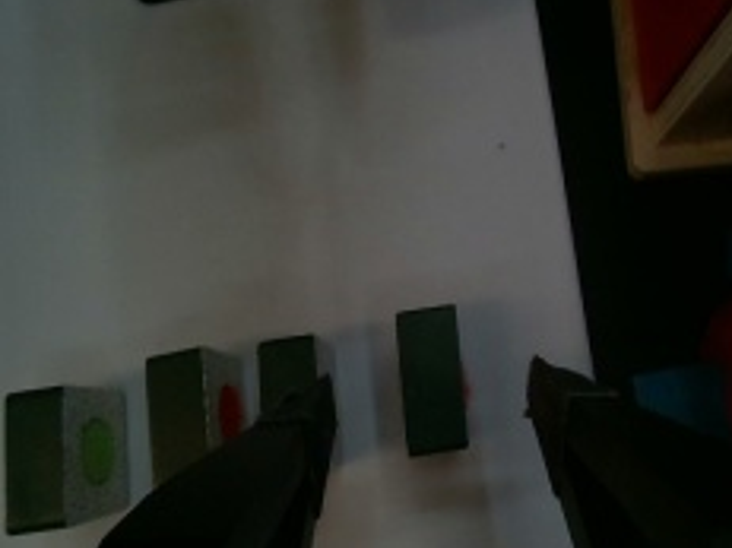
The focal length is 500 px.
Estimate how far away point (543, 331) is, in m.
0.198
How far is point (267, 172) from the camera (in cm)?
20.6
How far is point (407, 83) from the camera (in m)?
0.206
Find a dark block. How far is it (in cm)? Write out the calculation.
Position in the image: (432, 378)
Edges: (404, 383), (461, 377)
Apparent span = sqrt((461 - 404)^2 + (383 - 377)^2) = 57 px
Actual span ≈ 1.9 cm
Depth = focal length * actual span / apparent span = 500 * 1.9 / 57 = 16.7 cm
